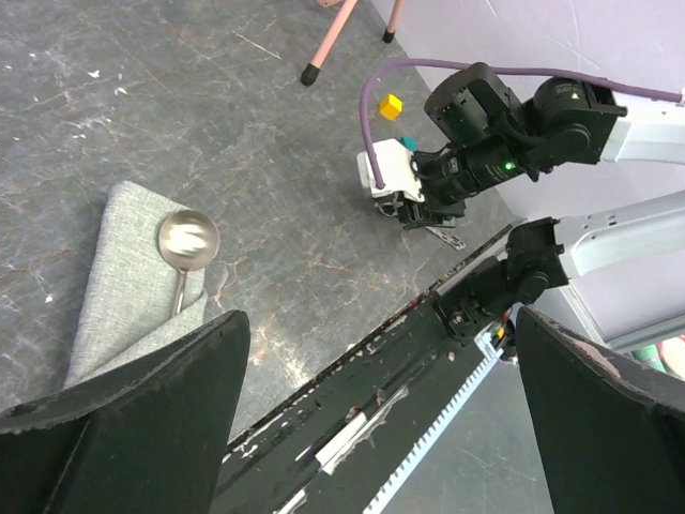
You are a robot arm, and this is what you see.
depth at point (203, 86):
20.8 inches.
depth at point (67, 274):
14.2 inches.
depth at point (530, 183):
33.5 inches.
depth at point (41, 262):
13.9 inches.
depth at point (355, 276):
21.1 inches.
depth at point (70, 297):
14.0 inches.
